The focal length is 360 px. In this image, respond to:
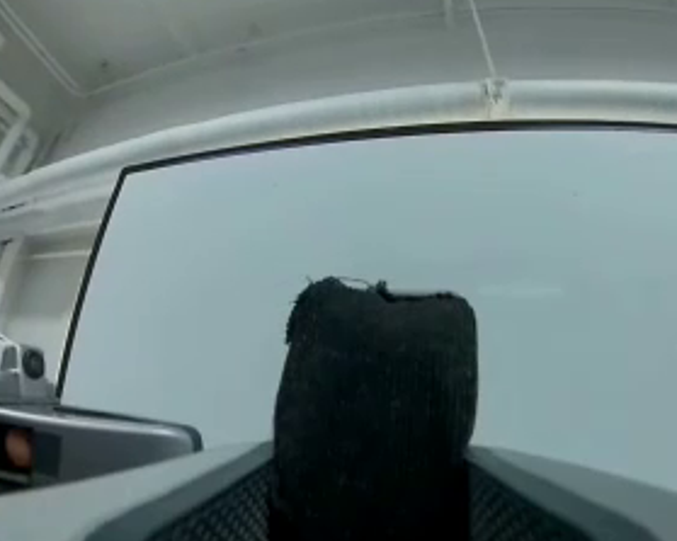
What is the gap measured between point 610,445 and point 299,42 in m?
2.157

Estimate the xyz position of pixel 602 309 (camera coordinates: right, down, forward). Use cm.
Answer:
(32.7, 4.9, 38.4)

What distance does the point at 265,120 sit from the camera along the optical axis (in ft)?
3.223

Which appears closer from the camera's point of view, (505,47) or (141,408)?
(141,408)

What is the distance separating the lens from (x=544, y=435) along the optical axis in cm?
35.6

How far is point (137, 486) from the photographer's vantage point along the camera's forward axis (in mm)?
74

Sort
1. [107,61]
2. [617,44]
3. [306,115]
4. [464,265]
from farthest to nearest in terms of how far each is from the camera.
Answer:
[107,61], [617,44], [306,115], [464,265]

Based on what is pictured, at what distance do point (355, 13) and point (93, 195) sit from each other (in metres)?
1.556

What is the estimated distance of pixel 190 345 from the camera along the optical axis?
0.530 metres

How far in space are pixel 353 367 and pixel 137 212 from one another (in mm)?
719

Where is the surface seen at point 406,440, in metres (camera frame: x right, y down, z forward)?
(0.016, 0.041, 0.082)

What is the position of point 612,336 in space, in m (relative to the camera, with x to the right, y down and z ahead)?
(0.331, 0.081, 0.369)

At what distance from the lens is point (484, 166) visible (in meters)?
0.502

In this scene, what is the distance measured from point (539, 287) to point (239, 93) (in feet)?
6.050

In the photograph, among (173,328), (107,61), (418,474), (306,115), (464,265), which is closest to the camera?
(418,474)

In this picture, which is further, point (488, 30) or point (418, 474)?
point (488, 30)

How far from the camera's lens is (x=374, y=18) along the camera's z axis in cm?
171.8

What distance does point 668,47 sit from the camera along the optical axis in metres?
1.169

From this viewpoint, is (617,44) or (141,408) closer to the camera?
(141,408)

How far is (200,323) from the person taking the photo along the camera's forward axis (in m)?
0.538

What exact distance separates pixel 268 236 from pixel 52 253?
2169 mm

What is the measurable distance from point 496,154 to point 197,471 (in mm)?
549

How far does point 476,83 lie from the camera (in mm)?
808
